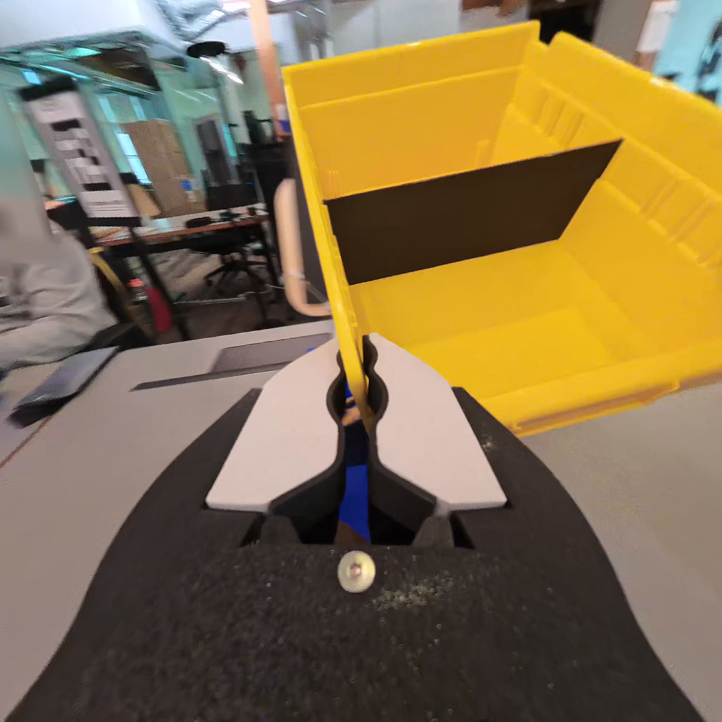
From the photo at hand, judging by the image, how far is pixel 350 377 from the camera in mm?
109

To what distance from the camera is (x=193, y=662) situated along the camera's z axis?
0.04m

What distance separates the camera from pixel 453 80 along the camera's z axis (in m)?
0.25

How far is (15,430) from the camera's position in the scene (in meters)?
0.57

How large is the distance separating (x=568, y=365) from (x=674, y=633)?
0.790 feet

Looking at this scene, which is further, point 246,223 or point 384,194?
point 246,223

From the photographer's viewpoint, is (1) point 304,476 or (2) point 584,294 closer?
(1) point 304,476

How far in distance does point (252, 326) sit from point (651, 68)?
603.8cm

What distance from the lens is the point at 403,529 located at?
0.31m

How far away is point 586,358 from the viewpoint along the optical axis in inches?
8.06

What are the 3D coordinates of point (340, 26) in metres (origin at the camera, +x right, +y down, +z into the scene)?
(-0.335, -5.463, 4.947)

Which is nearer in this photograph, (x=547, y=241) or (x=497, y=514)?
(x=497, y=514)

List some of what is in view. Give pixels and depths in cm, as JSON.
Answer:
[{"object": "black divider panel", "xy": [461, 219], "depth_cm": 21.0}]

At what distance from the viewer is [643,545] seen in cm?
29.0

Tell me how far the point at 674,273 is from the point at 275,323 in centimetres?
224.1

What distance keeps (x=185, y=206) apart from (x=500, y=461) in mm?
6241

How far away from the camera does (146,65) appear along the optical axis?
4.55m

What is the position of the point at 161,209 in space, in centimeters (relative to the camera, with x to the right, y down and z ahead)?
(-319.1, -242.7, 484.6)
